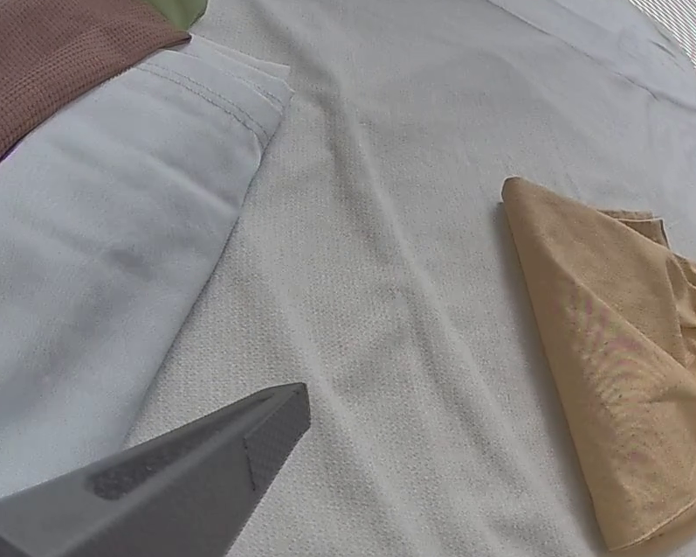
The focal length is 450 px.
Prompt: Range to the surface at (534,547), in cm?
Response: 21.4

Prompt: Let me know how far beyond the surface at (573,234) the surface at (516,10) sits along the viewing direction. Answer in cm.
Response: 22.5

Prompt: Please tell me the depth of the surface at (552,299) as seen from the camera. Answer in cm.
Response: 26.2

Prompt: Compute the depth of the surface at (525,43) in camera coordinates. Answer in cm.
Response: 47.6

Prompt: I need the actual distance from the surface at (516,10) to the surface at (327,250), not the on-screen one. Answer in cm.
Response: 49.0

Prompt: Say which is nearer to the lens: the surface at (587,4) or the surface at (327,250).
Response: surface at (327,250)

